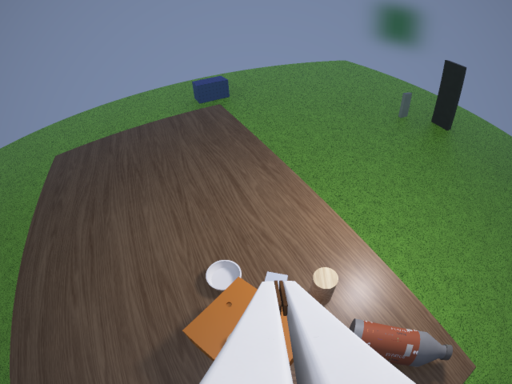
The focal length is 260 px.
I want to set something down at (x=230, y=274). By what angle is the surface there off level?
around 0 degrees
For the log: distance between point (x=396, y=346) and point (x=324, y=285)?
around 17 centimetres
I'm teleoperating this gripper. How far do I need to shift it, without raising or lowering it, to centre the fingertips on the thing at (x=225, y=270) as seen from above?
around 24 centimetres
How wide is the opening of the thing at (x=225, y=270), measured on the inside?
around 7 centimetres
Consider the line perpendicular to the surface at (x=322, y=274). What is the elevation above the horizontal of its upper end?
around 90 degrees
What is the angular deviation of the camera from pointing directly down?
around 50 degrees
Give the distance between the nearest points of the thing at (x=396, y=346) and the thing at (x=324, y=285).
around 6 centimetres
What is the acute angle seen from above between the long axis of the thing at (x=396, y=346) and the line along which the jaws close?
around 22 degrees
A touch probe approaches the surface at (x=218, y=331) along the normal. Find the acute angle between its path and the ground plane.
around 90 degrees
